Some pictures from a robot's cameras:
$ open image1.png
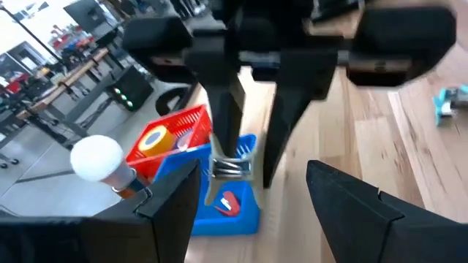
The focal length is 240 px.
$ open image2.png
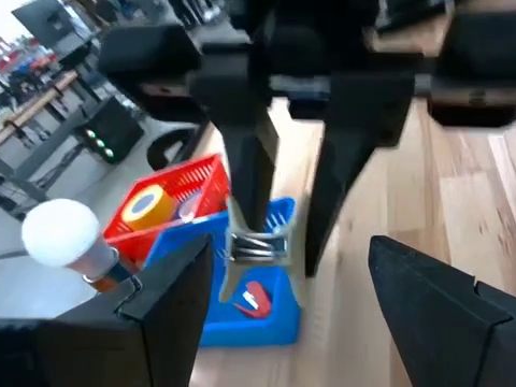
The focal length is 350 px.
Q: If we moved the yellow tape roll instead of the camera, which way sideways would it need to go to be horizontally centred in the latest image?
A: Right
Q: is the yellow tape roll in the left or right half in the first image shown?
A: Left
